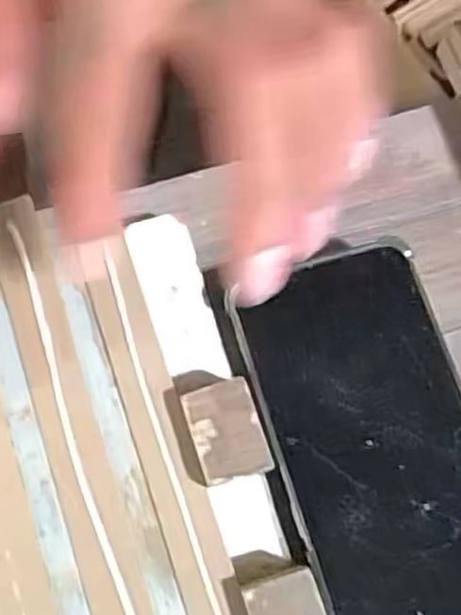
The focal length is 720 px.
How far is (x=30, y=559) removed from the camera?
0.254 m

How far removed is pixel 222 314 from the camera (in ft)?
0.946

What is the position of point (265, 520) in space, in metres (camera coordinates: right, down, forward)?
(0.013, 0.080, 0.269)

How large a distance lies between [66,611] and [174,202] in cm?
15.4

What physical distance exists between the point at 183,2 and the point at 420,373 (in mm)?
164

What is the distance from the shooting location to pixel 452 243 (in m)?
0.329

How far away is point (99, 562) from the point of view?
25.4cm

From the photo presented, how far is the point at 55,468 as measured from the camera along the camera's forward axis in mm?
263

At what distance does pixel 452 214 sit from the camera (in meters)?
0.331

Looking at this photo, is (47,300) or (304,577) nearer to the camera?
(304,577)

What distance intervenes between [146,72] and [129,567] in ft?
0.556

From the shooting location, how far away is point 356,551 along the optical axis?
26.0 centimetres

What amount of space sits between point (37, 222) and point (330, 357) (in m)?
0.129

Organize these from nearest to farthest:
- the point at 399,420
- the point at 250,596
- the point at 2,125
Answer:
the point at 2,125, the point at 250,596, the point at 399,420

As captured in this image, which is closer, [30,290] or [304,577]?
[304,577]

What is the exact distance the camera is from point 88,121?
196 mm

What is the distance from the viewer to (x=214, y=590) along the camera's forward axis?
0.836ft

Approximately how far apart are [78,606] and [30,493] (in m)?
0.043

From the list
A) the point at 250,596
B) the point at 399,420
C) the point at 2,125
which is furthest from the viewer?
the point at 399,420

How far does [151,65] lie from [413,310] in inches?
5.90

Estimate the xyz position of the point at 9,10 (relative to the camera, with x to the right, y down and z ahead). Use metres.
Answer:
(-0.063, -0.084, 0.203)

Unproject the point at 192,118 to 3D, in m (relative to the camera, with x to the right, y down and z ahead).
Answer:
(-0.010, -0.049, 0.188)

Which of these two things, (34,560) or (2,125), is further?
(34,560)
